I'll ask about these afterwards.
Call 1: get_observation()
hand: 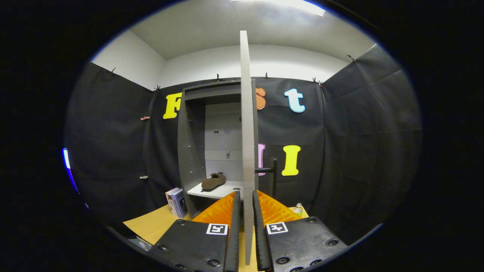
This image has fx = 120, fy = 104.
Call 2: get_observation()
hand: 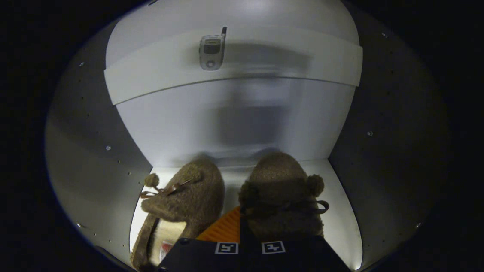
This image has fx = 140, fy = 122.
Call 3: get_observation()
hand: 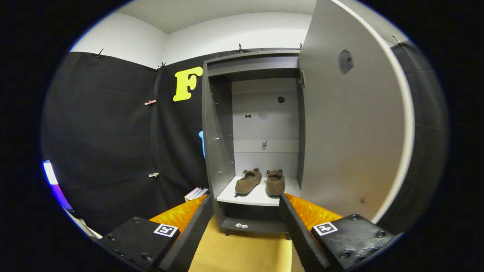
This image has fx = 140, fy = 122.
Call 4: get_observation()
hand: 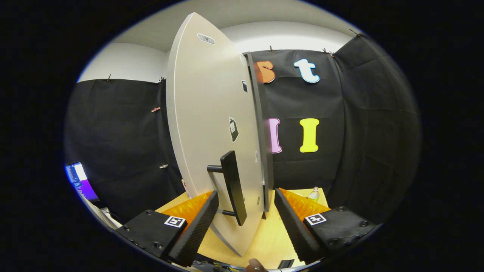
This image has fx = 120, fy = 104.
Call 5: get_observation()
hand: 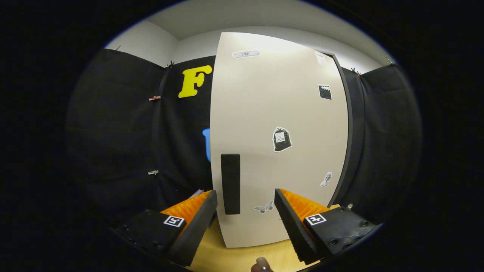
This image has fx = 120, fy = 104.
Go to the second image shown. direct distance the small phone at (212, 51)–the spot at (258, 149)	0.162 meters.
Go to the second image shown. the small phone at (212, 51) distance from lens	0.113 meters.
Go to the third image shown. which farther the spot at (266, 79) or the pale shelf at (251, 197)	The spot at (266, 79).
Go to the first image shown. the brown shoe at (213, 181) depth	0.595 meters.
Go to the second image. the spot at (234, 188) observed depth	0.198 meters.
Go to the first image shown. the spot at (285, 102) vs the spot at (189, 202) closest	The spot at (189, 202).
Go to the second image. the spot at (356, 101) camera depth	0.136 meters.
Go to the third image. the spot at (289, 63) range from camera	0.433 meters.
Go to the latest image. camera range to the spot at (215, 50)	0.754 meters.
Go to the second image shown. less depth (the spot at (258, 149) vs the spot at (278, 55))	The spot at (278, 55).
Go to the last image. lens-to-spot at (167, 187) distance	0.829 meters.
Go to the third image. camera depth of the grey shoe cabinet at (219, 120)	0.603 meters.
